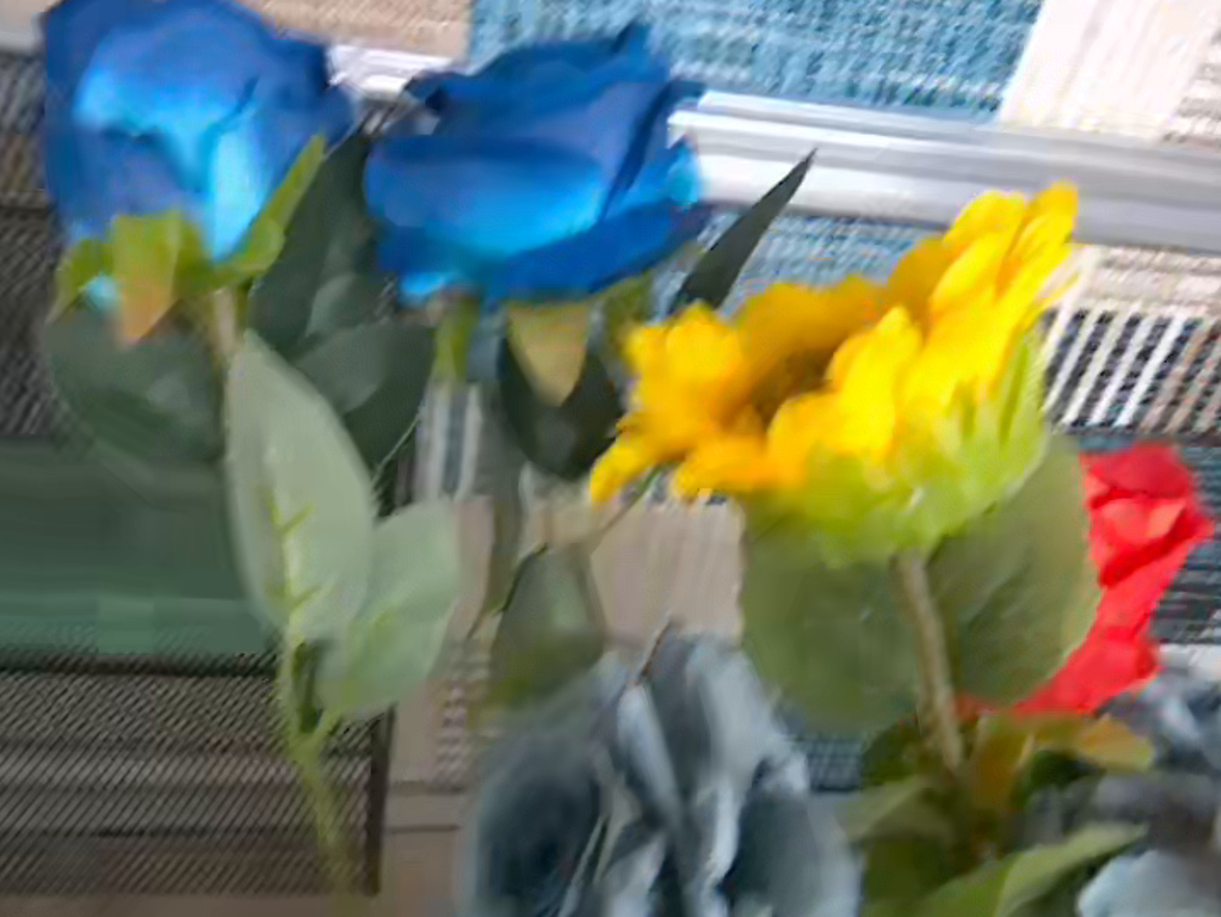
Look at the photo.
Which one is farther, camera-wise: the bright blue rose seen at (534, 198) or the small sunflower seen at (852, 404)?
[1] the bright blue rose [2] the small sunflower
Answer: [1]
For a two-finger grasp, how wide is the bright blue rose seen at (534, 198)?
[1] 251 mm [2] 62 mm [3] 125 mm
Answer: [2]
Measure the bright blue rose seen at (534, 198) to the small sunflower seen at (852, 404), straight line.
[1] 77 mm [2] 150 mm
Answer: [1]
